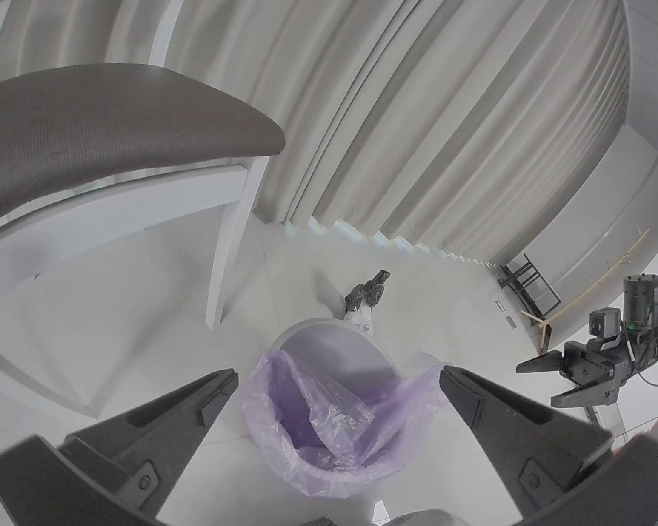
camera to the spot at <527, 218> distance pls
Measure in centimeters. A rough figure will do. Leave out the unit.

174

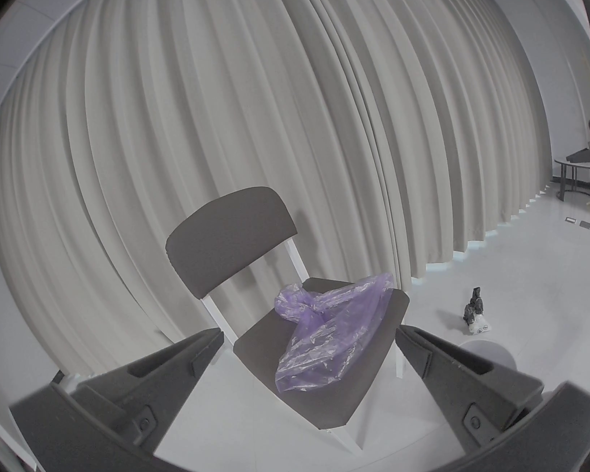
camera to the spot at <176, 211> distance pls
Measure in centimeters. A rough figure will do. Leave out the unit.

76

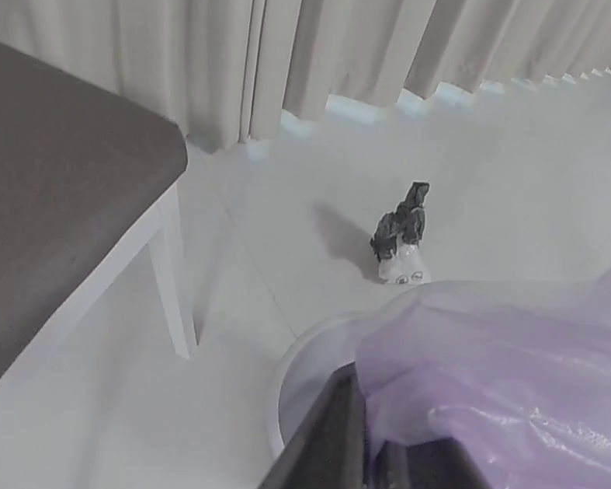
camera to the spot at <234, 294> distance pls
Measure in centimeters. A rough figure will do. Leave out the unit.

72

